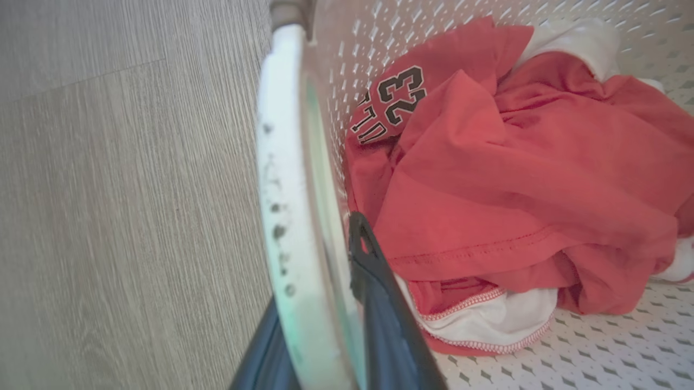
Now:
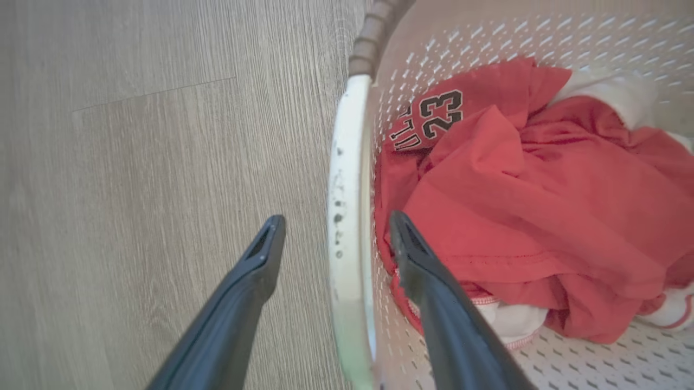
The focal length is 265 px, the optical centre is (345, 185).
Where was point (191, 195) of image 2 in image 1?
[119, 196]
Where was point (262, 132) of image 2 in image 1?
[199, 117]
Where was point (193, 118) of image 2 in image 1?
[118, 107]
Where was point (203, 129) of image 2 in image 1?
[129, 119]
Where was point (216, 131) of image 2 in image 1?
[145, 120]
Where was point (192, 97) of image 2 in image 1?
[116, 84]
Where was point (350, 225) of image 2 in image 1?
moved
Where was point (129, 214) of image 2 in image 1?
[49, 225]
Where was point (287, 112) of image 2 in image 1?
[226, 93]
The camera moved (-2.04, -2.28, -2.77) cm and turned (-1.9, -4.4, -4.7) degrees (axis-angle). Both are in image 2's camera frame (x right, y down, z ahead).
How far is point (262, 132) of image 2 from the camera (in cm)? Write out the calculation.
Same point in image 1: (199, 117)
Lens distortion: small
With the camera's turn undone = (199, 117) rotated by (1.9, 4.4, 4.7) degrees = (229, 100)
Parallax in x = 229 - 262 = -33 px
Pixels from centre = 229 - 345 = -116 px
Depth = (focal length × move right - pixels from centre × move ahead) / parallax = (265 × (-2.04) - (-116) × (-2.77)) / (-33) = (-540.6 - 321.32) / (-33) = -861.92 / (-33) = 26.1 cm
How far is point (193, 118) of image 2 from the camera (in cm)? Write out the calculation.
Same point in image 1: (118, 107)
Lens distortion: too large to triangulate
Estimated depth ≈ 25.9 cm
